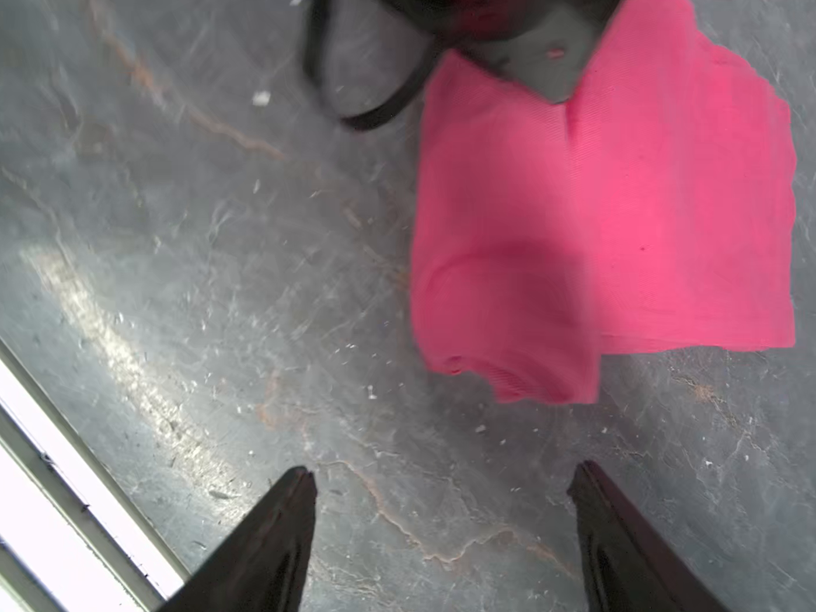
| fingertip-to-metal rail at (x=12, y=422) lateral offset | 19.5 cm to the left |
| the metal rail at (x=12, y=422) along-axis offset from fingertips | 6.6 cm |
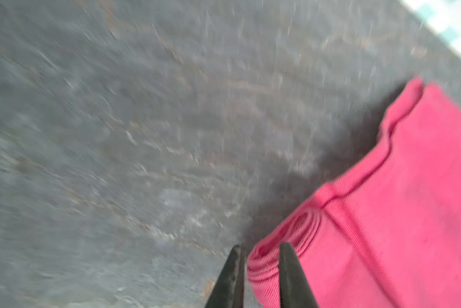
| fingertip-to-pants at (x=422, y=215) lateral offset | 17.1 cm to the right |
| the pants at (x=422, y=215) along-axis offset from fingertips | 11.2 cm |
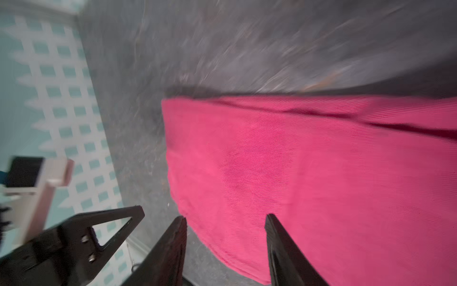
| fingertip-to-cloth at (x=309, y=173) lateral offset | 9.5 cm to the right |
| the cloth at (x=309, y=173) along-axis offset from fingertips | 8.7 cm |
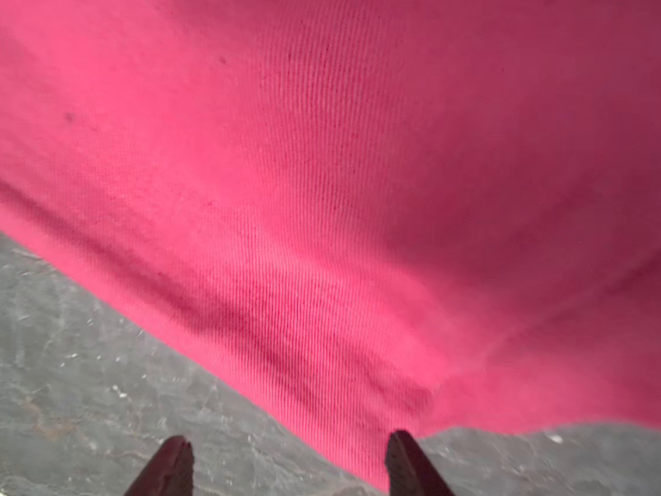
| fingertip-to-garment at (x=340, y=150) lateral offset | 1.6 cm to the right |
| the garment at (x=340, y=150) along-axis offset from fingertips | 6.4 cm |
